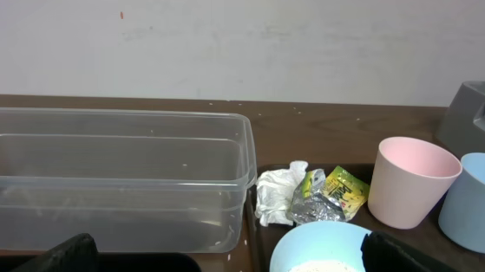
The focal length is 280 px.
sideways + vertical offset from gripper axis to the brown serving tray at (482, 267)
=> That's 0.249m right and 0.155m down.
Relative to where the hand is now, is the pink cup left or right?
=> Should be right.
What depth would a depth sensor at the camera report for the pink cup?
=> Close to 0.264m.
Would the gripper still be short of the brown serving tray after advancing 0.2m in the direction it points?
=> no
